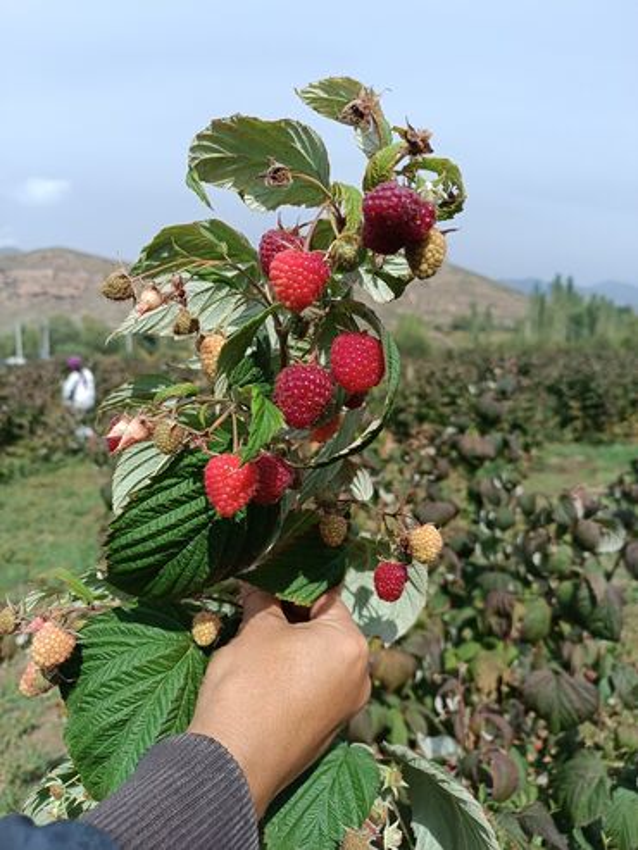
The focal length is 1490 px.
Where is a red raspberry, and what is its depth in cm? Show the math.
Pixel: (395, 218)
Edges: (364, 231), (431, 204)
Size in the image = sqrt((431 - 364)^2 + (231 - 204)^2) = 72 px
Physical size: about 2.5 cm
Distance from the camera = focal length * physical size / size in the image = 1490 * 2.5 / 72 = 51.7 cm
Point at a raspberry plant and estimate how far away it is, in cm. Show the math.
Pixel: (268, 456)
Edges: (268, 843), (304, 88)
Size in the image = sqrt((304 - 268)^2 + (843 - 88)^2) = 756 px
Physical size: about 29.0 cm
Distance from the camera = focal length * physical size / size in the image = 1490 * 29.0 / 756 = 57.2 cm
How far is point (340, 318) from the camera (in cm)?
55.2
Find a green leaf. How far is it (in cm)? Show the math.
Pixel: (130, 690)
Edges: (87, 788), (168, 606)
Size in the image = sqrt((168 - 87)^2 + (788 - 606)^2) = 199 px
Physical size: about 8.0 cm
Distance from the camera = focal length * physical size / size in the image = 1490 * 8.0 / 199 = 59.9 cm
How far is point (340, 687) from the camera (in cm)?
58.3
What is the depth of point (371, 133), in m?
0.55
